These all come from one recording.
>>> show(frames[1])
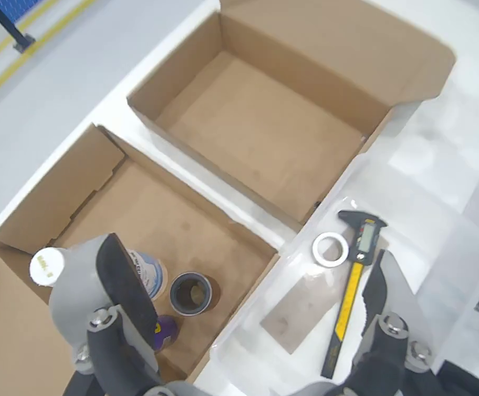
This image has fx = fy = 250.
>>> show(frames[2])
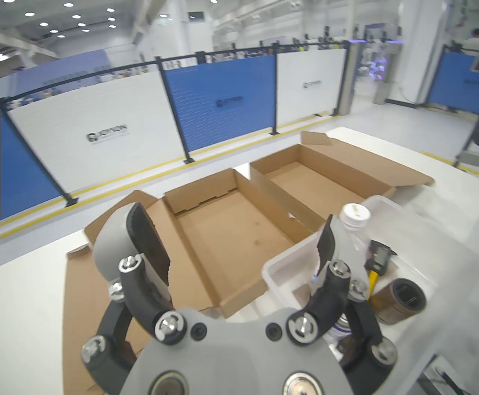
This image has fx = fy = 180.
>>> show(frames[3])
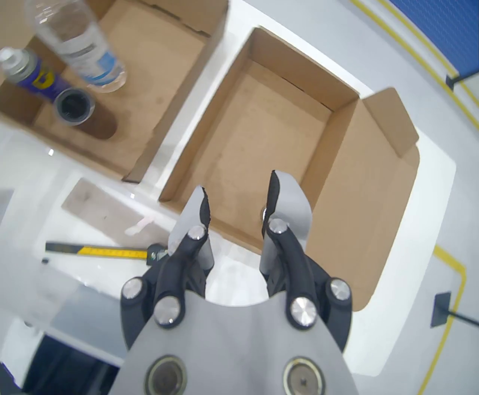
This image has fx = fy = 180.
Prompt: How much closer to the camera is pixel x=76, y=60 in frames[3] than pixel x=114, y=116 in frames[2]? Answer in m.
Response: 1.662 m

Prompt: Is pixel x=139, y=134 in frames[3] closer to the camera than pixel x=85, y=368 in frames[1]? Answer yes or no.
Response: no

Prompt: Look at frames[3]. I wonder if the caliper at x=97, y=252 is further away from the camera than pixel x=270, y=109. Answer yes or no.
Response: no

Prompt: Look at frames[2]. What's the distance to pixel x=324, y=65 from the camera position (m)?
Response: 2.634 m

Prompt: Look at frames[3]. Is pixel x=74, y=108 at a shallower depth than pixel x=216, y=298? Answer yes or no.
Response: yes

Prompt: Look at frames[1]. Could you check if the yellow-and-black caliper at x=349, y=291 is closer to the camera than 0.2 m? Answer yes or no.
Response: no

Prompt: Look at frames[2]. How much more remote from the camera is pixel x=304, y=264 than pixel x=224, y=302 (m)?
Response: 0.087 m

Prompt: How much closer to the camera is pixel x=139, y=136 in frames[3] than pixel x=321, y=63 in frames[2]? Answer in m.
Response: 2.305 m

